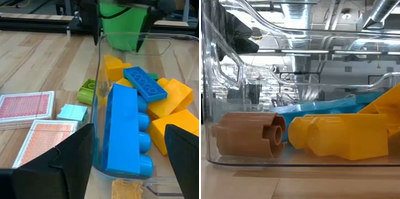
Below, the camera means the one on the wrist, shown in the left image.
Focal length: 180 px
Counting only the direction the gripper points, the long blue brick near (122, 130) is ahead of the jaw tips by ten centimetres.
